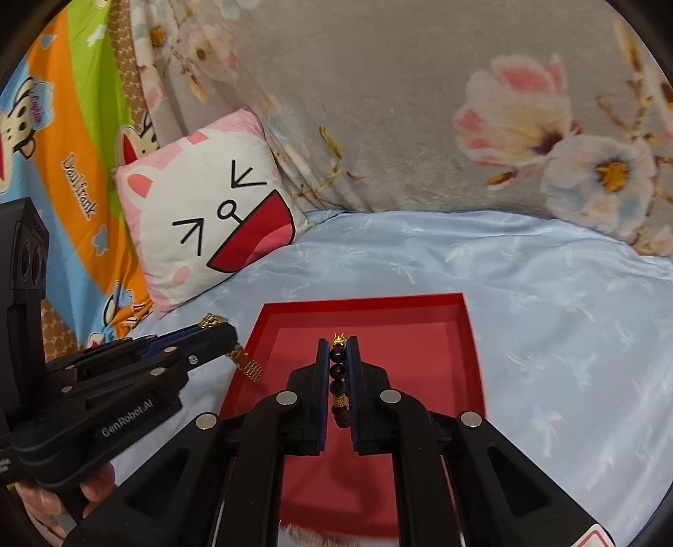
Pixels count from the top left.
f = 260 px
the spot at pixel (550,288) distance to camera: 10.3in
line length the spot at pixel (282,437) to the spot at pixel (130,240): 23.9in
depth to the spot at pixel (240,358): 6.7in
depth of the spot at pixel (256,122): 19.0in
